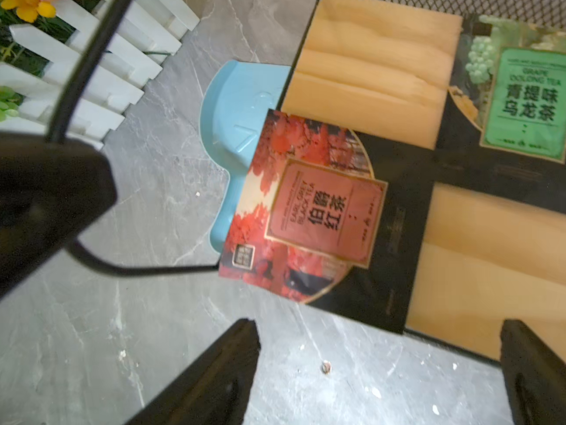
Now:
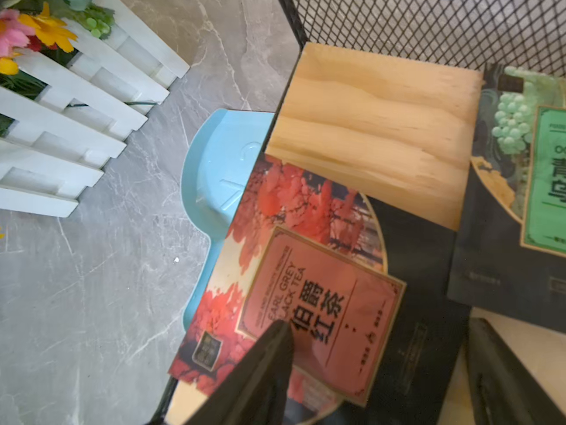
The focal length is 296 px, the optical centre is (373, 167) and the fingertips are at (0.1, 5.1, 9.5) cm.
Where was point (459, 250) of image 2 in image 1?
[438, 150]
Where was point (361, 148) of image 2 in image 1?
[368, 74]
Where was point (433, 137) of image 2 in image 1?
[424, 66]
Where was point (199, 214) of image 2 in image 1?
[217, 154]
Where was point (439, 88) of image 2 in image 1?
[431, 29]
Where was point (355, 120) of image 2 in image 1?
[364, 52]
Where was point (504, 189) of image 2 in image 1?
[471, 108]
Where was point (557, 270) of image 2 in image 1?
[502, 160]
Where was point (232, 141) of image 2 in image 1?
[243, 90]
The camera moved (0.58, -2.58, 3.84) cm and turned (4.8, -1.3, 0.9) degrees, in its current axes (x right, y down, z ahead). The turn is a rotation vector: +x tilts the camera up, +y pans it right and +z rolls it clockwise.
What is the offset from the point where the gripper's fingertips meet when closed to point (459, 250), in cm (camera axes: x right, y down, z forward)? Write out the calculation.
In image 1: (438, 150)
Lens distortion: small, but non-square pixels can throw off triangulation
Estimated depth ≈ 9.1 cm
Right of the camera = (x − centre x) × depth / focal length = (459 − 373) × 9.1 / 296 = 2.6 cm
Down from the camera = (y − centre y) × depth / focal length = (250 − 167) × 9.1 / 296 = 2.6 cm
Offset = (right, down, depth) − fingertips = (2.6, 2.6, 9.1) − (0.1, 5.1, 9.5) = (2.5, -2.5, -0.4) cm
If I closed now, would that point be between the fingertips? no
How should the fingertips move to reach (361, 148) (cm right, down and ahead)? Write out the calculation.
In image 1: (368, 74)
Lens distortion: small, but non-square pixels can throw off triangulation
Estimated depth ≈ 11.0 cm
Right of the camera = (x − centre x) × depth / focal length = (361 − 373) × 11.0 / 296 = -0.4 cm
Down from the camera = (y − centre y) × depth / focal length = (148 − 167) × 11.0 / 296 = -0.7 cm
Offset = (right, down, depth) − fingertips = (-0.4, -0.7, 11.0) − (0.1, 5.1, 9.5) = (-0.5, -5.8, 1.5) cm
If I closed now, would that point be between the fingertips? no
